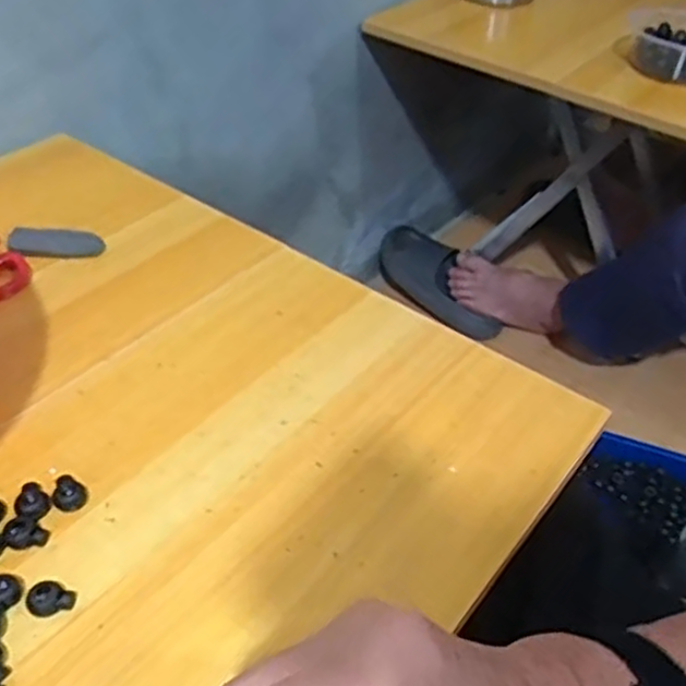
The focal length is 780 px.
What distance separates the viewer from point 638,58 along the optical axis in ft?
3.24

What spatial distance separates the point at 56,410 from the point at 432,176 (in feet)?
3.65

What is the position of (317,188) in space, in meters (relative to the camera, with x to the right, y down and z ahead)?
(-0.036, -0.242, 1.220)

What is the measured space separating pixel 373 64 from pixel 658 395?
70.5cm

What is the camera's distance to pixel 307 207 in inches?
47.68

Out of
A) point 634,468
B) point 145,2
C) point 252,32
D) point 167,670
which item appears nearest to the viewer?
point 167,670

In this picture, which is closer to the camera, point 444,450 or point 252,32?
point 444,450

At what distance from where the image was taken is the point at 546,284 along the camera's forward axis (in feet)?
4.37

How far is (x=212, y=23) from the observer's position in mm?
916

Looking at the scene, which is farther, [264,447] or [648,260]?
[648,260]

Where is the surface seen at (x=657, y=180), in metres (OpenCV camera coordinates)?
(0.595, -0.307, 1.417)

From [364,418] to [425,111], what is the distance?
1.28 metres

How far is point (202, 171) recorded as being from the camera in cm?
99.1

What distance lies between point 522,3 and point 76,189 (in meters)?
0.80

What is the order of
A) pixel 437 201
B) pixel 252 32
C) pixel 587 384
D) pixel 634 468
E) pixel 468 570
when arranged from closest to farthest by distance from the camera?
pixel 468 570
pixel 252 32
pixel 634 468
pixel 587 384
pixel 437 201

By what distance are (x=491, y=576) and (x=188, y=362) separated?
0.26 m

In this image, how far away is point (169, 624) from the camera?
1.333ft

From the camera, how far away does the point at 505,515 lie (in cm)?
46.1

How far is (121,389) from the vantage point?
0.53 metres

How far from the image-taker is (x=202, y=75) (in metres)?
0.93

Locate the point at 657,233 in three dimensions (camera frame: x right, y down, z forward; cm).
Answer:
(41.5, -14.4, 98.9)

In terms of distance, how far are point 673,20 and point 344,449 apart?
0.88m

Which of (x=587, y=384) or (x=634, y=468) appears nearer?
(x=634, y=468)
